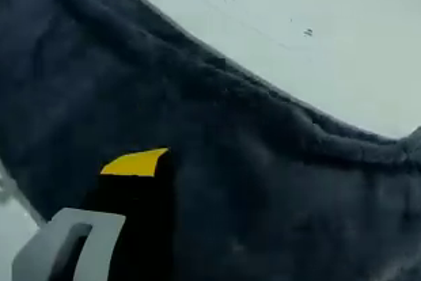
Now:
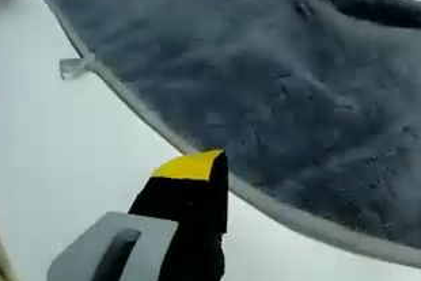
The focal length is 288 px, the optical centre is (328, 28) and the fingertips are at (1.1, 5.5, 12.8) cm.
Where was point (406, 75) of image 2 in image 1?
[329, 232]
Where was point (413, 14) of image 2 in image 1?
[348, 156]
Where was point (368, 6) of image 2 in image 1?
[301, 150]
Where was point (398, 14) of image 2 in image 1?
[333, 157]
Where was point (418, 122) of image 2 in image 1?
out of view
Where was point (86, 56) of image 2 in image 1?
[2, 169]
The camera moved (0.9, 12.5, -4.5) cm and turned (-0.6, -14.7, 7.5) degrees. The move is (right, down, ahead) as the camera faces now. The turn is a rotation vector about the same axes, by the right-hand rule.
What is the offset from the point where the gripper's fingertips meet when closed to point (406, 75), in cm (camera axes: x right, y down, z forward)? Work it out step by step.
Same point in image 1: (329, 232)
Lens distortion: too large to triangulate
Depth ≈ 22.9 cm
Right of the camera ≈ 6.5 cm
Down from the camera ≈ 3.9 cm
Offset = (right, down, depth) - fingertips = (6.5, 3.9, 22.9) - (1.1, 5.5, 12.8) = (5.4, -1.6, 10.1) cm
Between the fingers? no
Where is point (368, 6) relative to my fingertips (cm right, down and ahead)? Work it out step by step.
Same point in image 1: (301, 150)
Lens distortion: large, but it has little effect on this depth
With the camera's turn undone = (301, 150) rotated by (0.6, 14.7, -7.5) degrees = (391, 146)
Shift in y = 146 - 6 = 140 px
Pixels from centre = 146 - 28 = 118 px
Depth = (focal length · move down - pixels from centre · move ahead) / shift = (288 · 12.5 - 118 · (-4.5)) / 140 = (3600 - (-531)) / 140 = 4131 / 140 = 29.5 cm
Right of the camera = (x - centre x) · depth / focal length = (368 - 328) · 29.5 / 288 = 4.1 cm
Down from the camera = (y - centre y) · depth / focal length = (6 - 28) · 29.5 / 288 = -2.3 cm
Offset = (right, down, depth) - fingertips = (4.1, -2.3, 29.5) - (1.1, 5.5, 12.8) = (3.0, -7.8, 16.7) cm
Between the fingers? no
